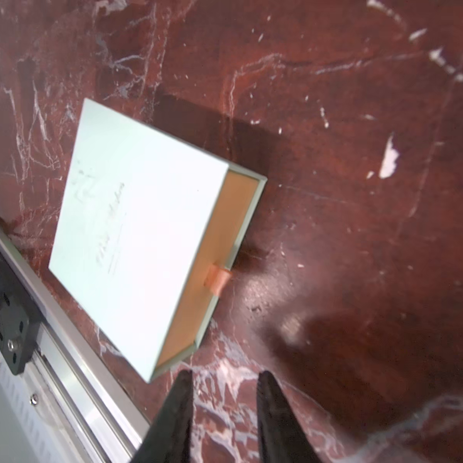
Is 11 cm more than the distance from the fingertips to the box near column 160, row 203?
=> yes
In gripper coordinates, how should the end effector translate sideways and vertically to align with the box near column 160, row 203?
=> 2.6 cm left and 5.1 cm up
